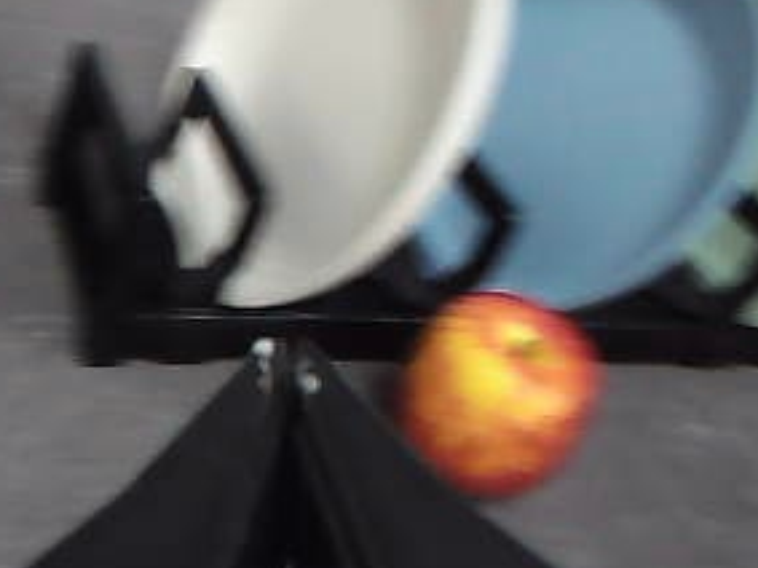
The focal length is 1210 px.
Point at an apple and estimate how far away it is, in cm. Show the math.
Pixel: (499, 379)
Opposite edges: (414, 354), (577, 436)
Span in the image = sqrt((577 - 414)**2 + (436 - 354)**2) = 182 px
True span ~ 6.6 cm
Depth = focal length * true span / span in the image = 1210 * 6.6 / 182 = 43.9 cm
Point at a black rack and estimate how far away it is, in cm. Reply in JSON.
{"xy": [148, 309], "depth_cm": 47.5}
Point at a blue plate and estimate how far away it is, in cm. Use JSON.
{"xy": [636, 103], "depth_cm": 56.0}
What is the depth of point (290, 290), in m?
0.473
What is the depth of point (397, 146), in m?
0.480
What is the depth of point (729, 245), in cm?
63.0
